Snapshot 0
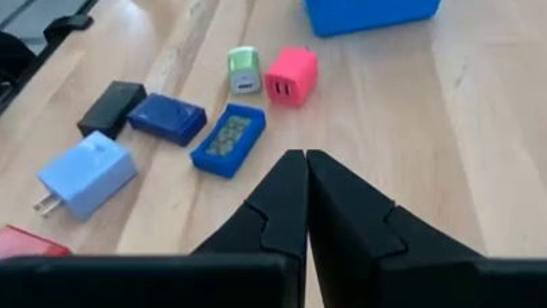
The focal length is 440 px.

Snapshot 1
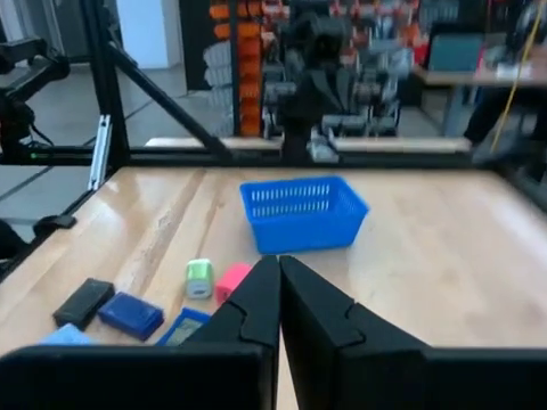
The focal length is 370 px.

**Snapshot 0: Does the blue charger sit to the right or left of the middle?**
left

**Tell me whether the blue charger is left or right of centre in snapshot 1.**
left

